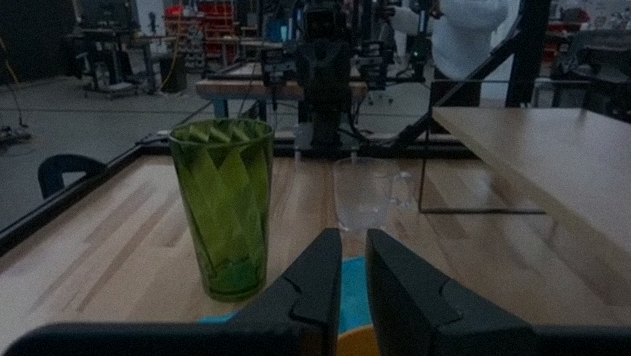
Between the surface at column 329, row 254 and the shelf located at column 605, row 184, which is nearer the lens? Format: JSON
{"value": "surface at column 329, row 254"}

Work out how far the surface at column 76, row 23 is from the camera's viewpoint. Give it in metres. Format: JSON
{"value_m": 4.88}

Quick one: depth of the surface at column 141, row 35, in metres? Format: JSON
{"value_m": 4.65}

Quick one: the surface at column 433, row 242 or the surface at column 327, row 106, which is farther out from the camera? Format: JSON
{"value": "surface at column 327, row 106"}

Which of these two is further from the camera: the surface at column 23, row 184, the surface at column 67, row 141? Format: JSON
{"value": "surface at column 67, row 141"}

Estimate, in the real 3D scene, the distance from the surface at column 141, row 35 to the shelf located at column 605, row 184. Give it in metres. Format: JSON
{"value_m": 5.24}

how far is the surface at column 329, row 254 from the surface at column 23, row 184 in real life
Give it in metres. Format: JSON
{"value_m": 3.25}

